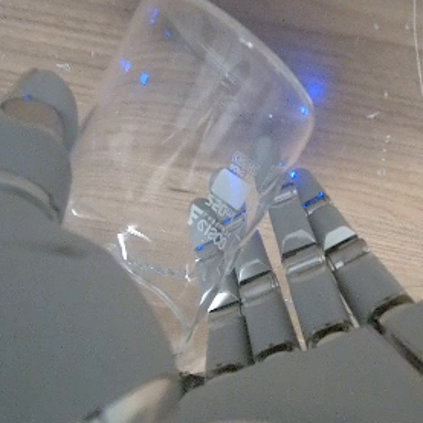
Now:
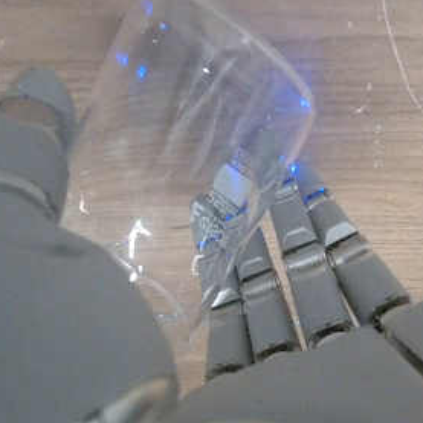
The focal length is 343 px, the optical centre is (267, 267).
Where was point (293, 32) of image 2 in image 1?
[316, 23]
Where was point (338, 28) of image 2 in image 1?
[363, 28]
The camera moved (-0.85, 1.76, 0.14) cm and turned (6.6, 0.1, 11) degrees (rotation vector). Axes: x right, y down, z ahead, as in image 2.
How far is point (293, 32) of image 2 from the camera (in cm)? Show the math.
Same point in image 1: (316, 23)
Lens distortion: small, but non-square pixels can throw off triangulation
Depth by eye ≈ 16.0 cm
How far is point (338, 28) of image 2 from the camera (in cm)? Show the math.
Same point in image 1: (363, 28)
Lens distortion: small, but non-square pixels can throw off triangulation
Depth by eye ≈ 15.9 cm
